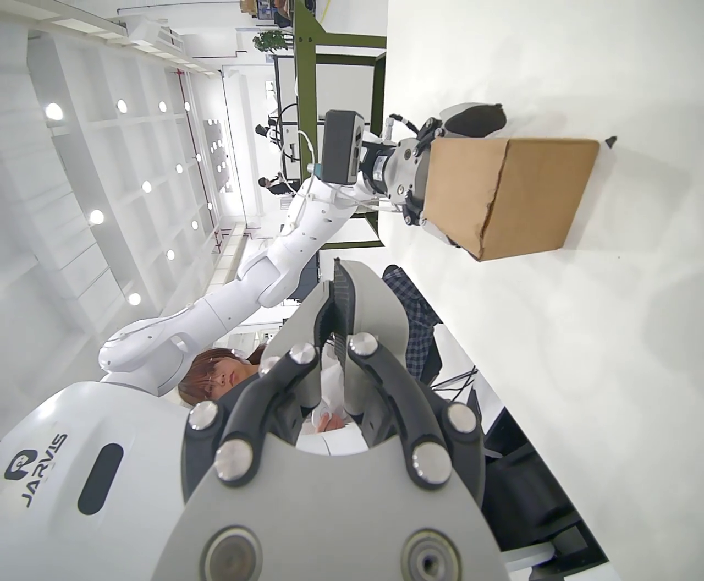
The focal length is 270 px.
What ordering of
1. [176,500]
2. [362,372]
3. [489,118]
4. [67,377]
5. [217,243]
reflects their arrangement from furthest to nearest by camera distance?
[217,243] > [67,377] > [176,500] > [489,118] > [362,372]

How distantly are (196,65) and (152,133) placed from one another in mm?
2051

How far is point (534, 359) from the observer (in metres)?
0.245

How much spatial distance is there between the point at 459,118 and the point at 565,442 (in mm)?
304

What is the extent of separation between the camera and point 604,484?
17.7 centimetres

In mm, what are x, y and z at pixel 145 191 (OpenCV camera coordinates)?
(-3690, -1675, 4737)

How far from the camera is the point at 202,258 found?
6386mm

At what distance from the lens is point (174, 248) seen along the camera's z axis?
5.570 m

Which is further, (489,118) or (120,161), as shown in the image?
(120,161)

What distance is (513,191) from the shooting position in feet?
0.548

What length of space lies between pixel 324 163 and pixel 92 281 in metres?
5.302

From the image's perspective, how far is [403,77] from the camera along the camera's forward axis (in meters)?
0.449

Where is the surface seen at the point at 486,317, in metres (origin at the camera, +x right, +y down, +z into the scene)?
(0.175, 0.045, 0.312)

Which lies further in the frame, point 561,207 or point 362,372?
point 561,207

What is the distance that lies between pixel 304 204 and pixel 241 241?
714.1 centimetres

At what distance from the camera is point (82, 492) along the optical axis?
0.227 metres

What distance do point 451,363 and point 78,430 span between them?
101.0 centimetres

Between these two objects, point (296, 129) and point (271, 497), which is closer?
point (271, 497)

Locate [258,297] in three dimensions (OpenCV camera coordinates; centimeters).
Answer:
(-17.2, 3.5, 52.9)

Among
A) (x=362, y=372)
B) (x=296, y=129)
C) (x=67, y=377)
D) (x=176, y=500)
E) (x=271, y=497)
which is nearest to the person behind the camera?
(x=271, y=497)

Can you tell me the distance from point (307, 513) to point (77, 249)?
542.1 centimetres

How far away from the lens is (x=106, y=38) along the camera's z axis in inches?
145.94

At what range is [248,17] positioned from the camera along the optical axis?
4.401 meters
